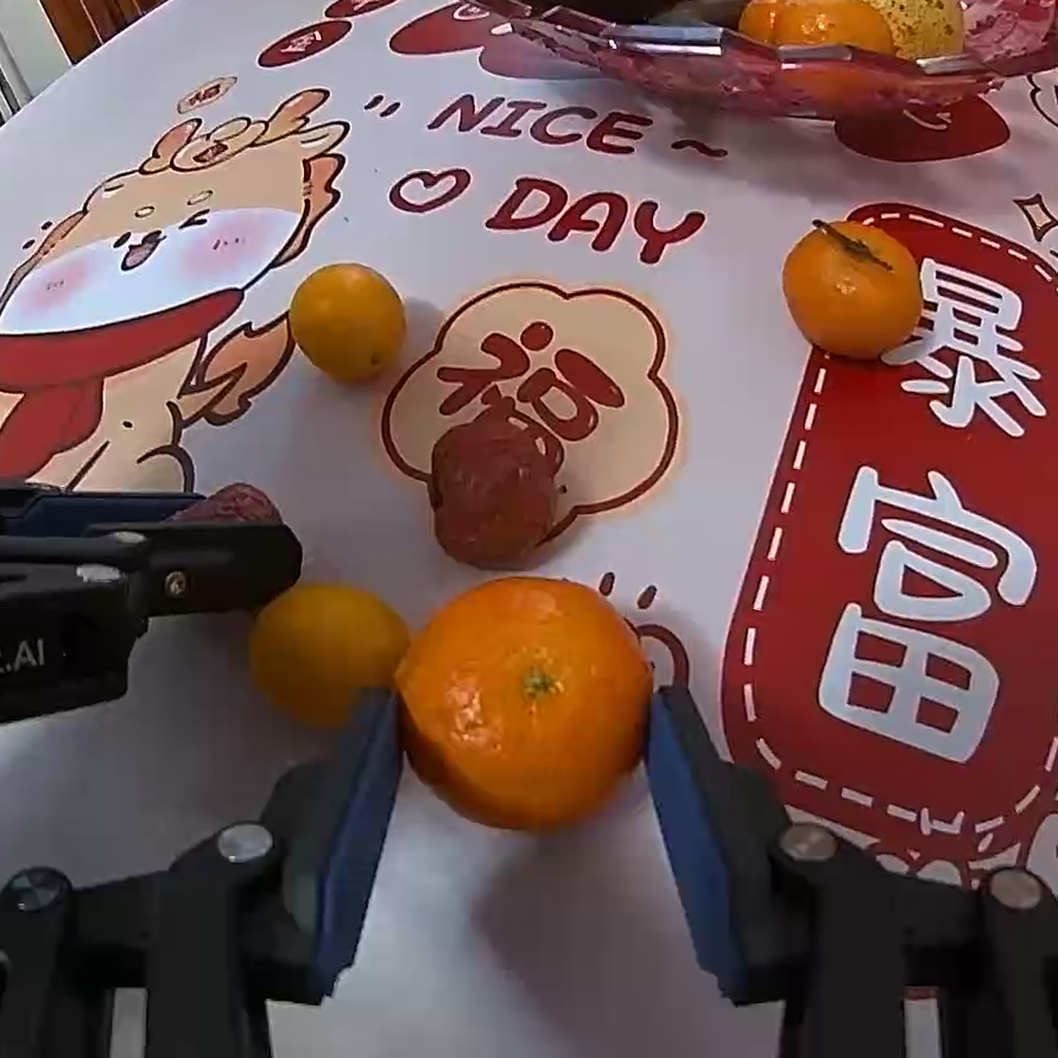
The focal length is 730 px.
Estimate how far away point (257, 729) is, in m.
0.16
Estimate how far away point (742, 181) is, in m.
0.23
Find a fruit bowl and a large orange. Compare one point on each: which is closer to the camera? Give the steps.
Fruit bowl: pixel (771, 55), depth ≈ 15.9 cm
Large orange: pixel (524, 702), depth ≈ 10.8 cm
Comparison: 10.8 < 15.9
Closer to the camera: large orange
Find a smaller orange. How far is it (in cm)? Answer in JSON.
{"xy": [325, 654], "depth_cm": 13.9}
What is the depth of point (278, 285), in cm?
23.4
